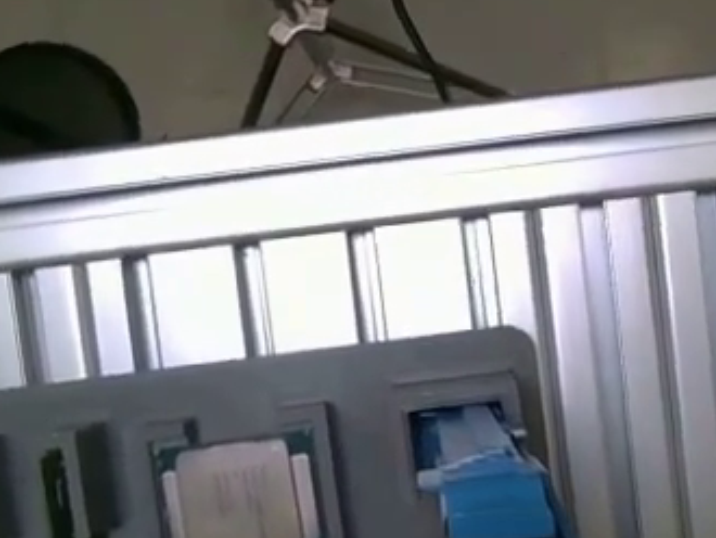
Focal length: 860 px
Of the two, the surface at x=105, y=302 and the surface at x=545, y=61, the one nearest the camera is the surface at x=105, y=302.
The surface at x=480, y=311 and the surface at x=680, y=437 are 0.082 m apart.
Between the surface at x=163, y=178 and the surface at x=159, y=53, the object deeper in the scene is the surface at x=159, y=53.
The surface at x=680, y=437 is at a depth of 0.286 m.
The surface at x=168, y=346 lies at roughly 0.309 m from the camera.
